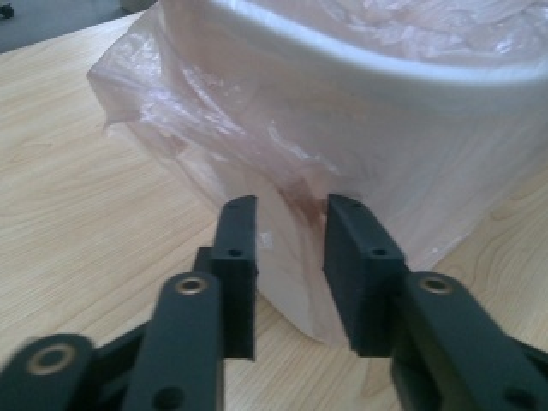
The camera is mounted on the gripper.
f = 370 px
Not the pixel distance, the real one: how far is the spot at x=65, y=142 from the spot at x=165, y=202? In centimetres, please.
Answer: about 11.1cm
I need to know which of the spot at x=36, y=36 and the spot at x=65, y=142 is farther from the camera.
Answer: the spot at x=36, y=36
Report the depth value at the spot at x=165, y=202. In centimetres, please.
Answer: about 25.4cm
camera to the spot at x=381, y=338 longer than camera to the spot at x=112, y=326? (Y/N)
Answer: N
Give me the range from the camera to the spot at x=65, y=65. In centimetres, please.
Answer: about 37.1cm
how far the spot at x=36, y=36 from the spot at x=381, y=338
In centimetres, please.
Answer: about 207.5cm
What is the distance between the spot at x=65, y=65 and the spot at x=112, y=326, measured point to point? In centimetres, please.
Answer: about 30.3cm
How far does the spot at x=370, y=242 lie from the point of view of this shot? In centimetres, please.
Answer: about 8.1cm
